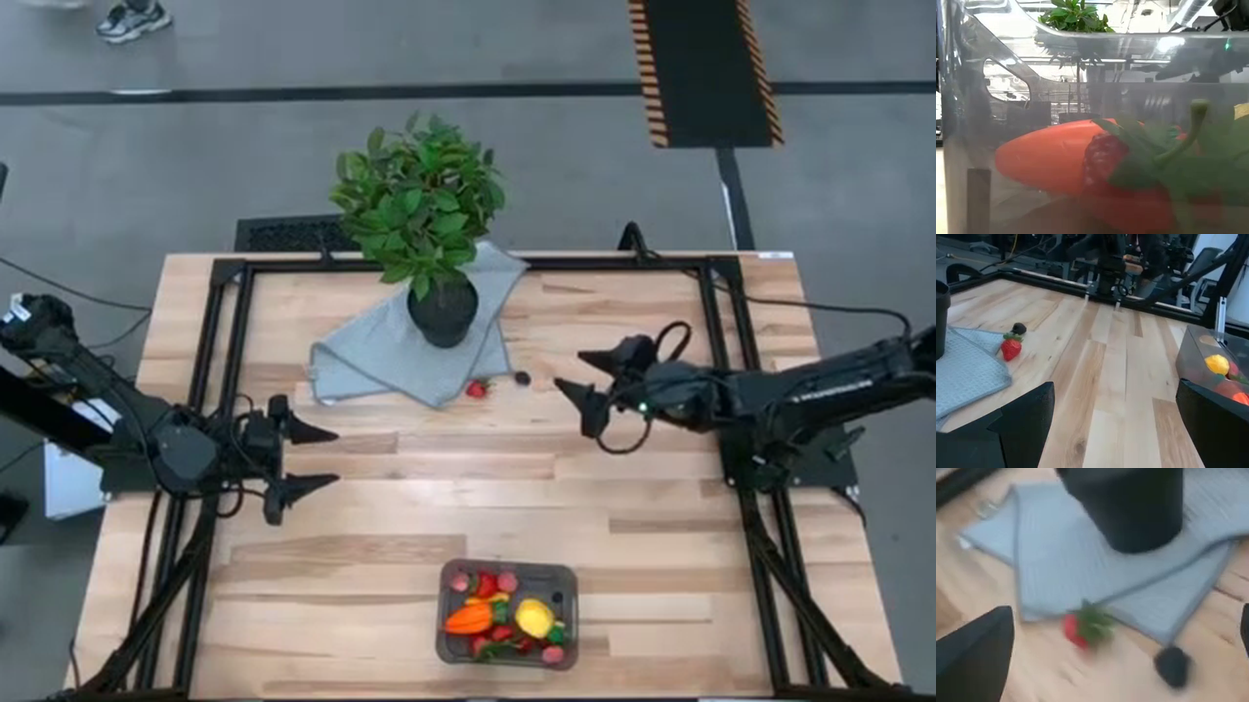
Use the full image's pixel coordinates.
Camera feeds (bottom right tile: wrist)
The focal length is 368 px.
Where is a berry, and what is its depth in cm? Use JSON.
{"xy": [1173, 665], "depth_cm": 24.0}
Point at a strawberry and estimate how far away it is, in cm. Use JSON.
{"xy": [1083, 627], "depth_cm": 28.0}
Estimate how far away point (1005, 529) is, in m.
0.475
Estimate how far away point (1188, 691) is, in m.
0.242
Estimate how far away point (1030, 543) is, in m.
0.427
